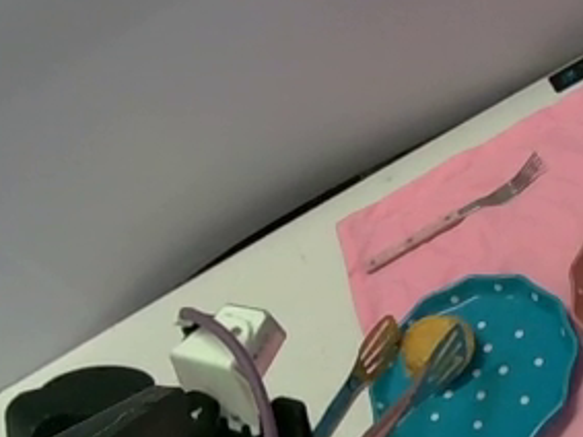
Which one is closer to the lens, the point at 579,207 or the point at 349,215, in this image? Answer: The point at 579,207.
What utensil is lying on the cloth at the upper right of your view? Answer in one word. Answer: Fork
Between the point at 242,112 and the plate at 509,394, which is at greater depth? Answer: The point at 242,112.
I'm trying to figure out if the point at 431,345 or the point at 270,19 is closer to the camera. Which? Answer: The point at 431,345.
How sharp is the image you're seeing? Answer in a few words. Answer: Slightly blurry and low resolution
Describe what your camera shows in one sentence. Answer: A white table beside a grey wall holds a pink cloth with a fork and a blue polka-dot plate, while utensil-like tips reach toward a round yellow-orange object on the plate.
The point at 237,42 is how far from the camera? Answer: About 85.3 cm.
